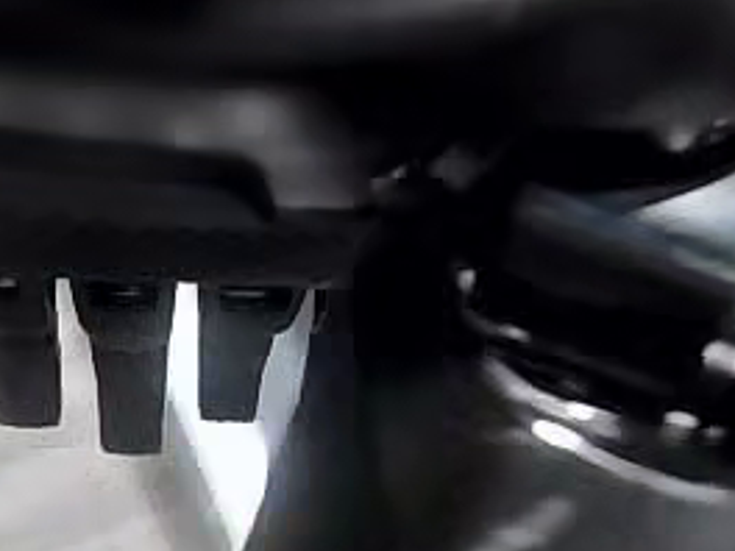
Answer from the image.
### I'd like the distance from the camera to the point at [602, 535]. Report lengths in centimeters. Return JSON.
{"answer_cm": 7.3}

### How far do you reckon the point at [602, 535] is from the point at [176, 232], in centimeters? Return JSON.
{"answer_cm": 4.5}

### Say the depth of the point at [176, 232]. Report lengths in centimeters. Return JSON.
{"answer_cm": 7.6}

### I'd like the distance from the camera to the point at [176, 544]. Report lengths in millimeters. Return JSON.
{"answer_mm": 607}

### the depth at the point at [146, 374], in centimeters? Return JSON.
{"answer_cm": 13.8}

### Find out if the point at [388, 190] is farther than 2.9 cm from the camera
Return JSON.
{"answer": true}

